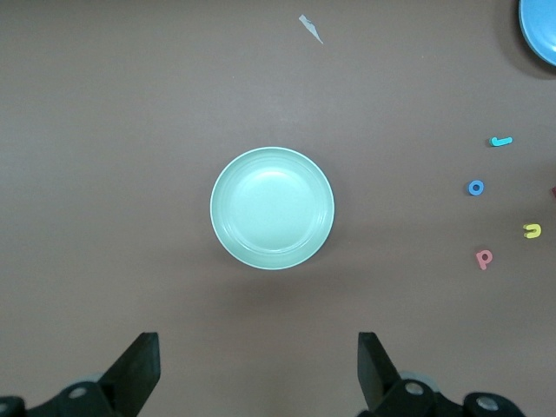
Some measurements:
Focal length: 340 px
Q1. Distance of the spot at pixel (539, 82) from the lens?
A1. Somewhere near 53.5 centimeters.

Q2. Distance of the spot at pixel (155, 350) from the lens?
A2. Somewhere near 14.7 centimeters.

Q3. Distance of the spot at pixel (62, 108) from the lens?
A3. Somewhere near 54.0 centimeters.

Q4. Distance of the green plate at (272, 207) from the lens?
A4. Somewhere near 55.3 centimeters.

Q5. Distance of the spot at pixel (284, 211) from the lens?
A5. Somewhere near 55.4 centimeters.

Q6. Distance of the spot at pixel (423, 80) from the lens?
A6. Somewhere near 53.5 centimeters.

